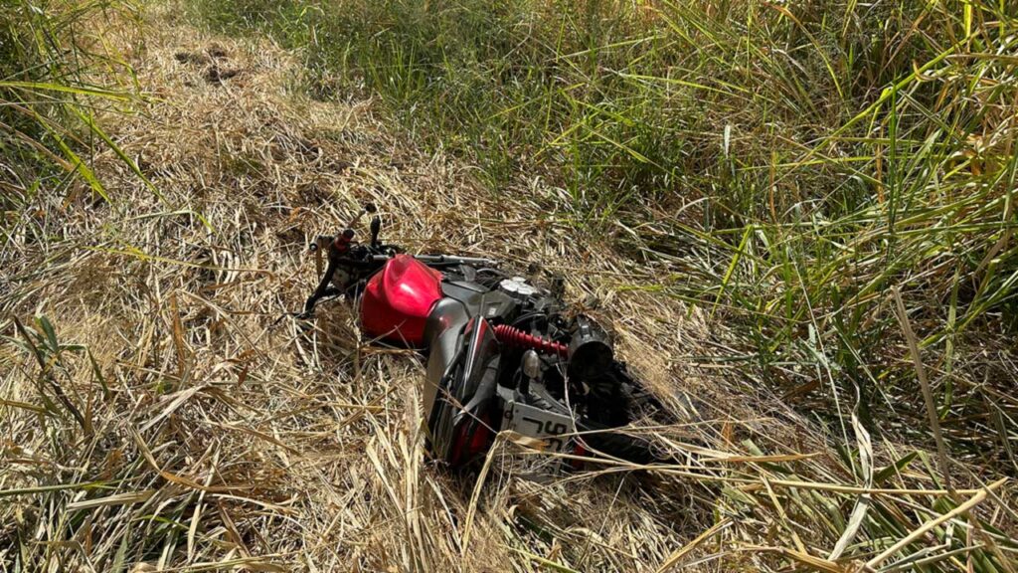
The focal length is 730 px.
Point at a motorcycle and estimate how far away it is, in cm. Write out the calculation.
Position in the image: (486, 351)
Edges: (312, 244), (658, 455)
Span in pixels = √((658 - 312)² + (455 - 244)²) = 405 px
Physical span ≈ 135.3 cm
Depth = focal length · physical span / span in pixels = 730 · 135.3 / 405 = 243.9 cm
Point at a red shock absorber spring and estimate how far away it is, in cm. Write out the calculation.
Position in the image: (528, 340)
Edges: (495, 331), (568, 353)
Span in pixels = √((568 - 495)² + (353 - 331)²) = 76 px
Physical span ≈ 25.9 cm
Depth = focal length · physical span / span in pixels = 730 · 25.9 / 76 = 248.8 cm
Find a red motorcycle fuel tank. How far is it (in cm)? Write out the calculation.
Position in the image: (400, 300)
Edges: (381, 337), (420, 261)
Span in pixels = √((420 - 381)² + (337 - 261)²) = 85 px
Physical span ≈ 33.0 cm
Depth = focal length · physical span / span in pixels = 730 · 33.0 / 85 = 283.4 cm
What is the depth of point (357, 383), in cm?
283.6
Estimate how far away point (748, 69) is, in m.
3.724
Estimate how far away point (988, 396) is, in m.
2.531
